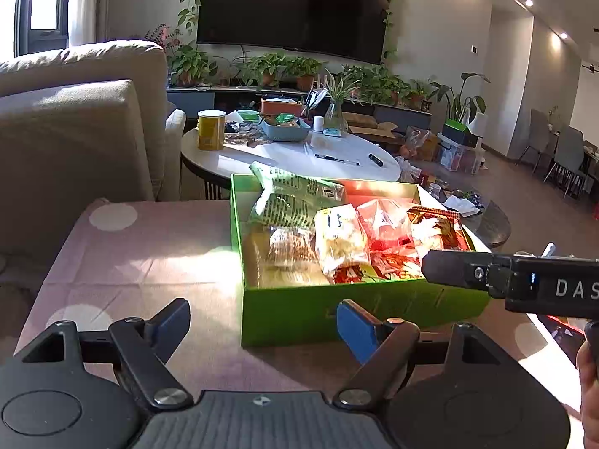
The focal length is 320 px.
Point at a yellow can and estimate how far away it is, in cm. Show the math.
Pixel: (211, 130)
Opposite edges: (196, 129), (224, 131)
Size in pixels = √((224 − 196)² + (131 − 129)²) = 28 px
Physical size ≈ 8.7 cm
Depth = focal length × physical size / size in pixels = 320 × 8.7 / 28 = 99.4 cm
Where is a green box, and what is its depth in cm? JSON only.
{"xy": [304, 315], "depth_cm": 23.8}
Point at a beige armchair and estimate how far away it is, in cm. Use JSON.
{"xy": [43, 126], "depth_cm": 38.4}
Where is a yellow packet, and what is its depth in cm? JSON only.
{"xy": [339, 239], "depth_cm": 27.7}
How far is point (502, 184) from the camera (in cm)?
246.2
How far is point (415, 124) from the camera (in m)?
2.534
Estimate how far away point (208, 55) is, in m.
2.185
